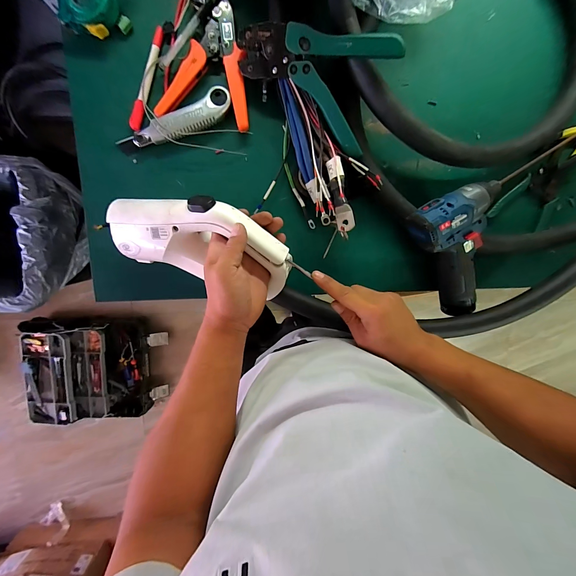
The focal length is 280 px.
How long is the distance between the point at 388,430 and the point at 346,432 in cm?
3.4

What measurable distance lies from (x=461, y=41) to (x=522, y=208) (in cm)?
27.2

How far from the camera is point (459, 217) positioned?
36.4 centimetres

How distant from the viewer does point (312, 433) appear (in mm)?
247

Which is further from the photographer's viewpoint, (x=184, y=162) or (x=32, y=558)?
(x=32, y=558)

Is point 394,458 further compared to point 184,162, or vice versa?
point 184,162

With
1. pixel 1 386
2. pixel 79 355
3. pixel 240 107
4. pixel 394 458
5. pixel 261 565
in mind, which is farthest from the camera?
pixel 1 386

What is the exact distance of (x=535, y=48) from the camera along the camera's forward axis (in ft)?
1.380

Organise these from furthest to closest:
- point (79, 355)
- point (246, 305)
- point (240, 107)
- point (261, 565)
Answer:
point (79, 355), point (240, 107), point (246, 305), point (261, 565)

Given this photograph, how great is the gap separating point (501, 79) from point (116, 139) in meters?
0.594

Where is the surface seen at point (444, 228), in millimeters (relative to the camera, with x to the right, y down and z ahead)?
(206, -78, 367)

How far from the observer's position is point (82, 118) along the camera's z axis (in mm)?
393

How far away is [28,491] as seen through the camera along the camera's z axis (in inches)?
50.39

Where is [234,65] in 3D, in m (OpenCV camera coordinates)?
(-0.074, -0.307, 0.384)

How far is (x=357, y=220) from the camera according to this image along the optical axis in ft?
1.410

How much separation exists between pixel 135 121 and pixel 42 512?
1.839 m

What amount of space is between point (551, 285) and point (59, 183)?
1068mm

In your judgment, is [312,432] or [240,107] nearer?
[312,432]

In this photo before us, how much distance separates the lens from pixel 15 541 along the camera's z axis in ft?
4.150

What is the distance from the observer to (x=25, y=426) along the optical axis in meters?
1.245

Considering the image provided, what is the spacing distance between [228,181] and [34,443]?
159.2 centimetres

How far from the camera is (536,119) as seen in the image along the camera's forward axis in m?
0.424

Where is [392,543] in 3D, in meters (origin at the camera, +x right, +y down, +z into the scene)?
(0.058, 0.141, 0.154)
